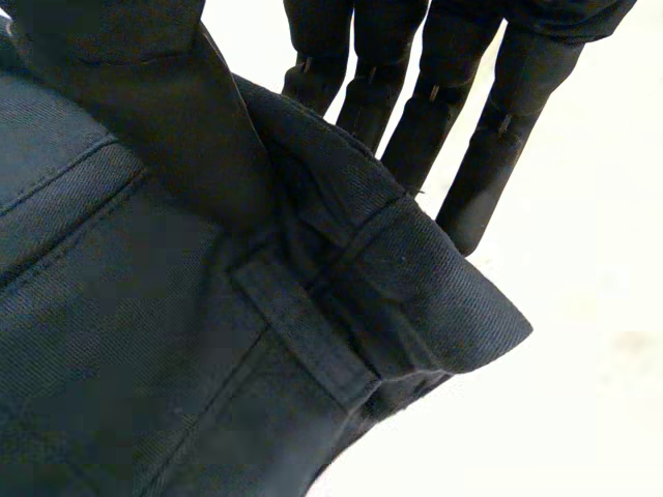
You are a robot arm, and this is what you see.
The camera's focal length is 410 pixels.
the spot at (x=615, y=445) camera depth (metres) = 0.502
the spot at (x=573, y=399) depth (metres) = 0.521
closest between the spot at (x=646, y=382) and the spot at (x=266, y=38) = spot at (x=646, y=382)
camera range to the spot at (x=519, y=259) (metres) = 0.538
